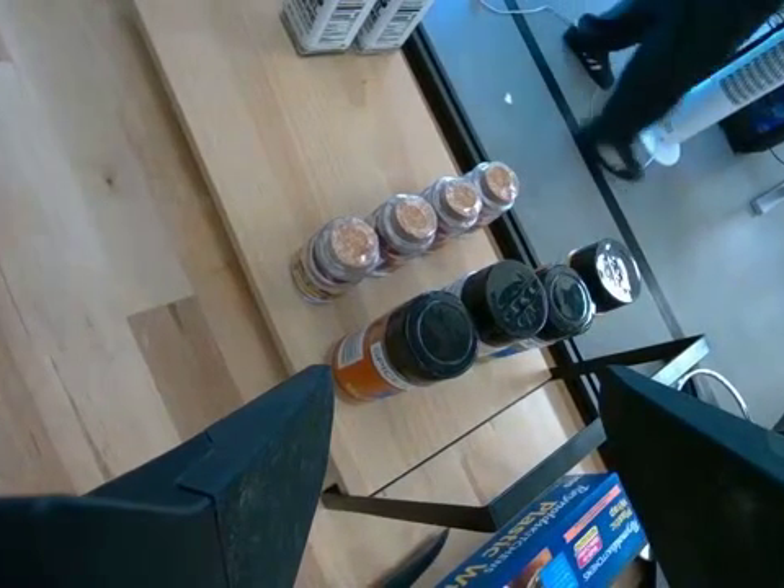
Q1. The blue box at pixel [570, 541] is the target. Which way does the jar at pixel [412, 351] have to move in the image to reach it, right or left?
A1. right

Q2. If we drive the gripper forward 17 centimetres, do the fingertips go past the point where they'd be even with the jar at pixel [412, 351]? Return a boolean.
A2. true

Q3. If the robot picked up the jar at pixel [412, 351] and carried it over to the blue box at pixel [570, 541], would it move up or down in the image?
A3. down

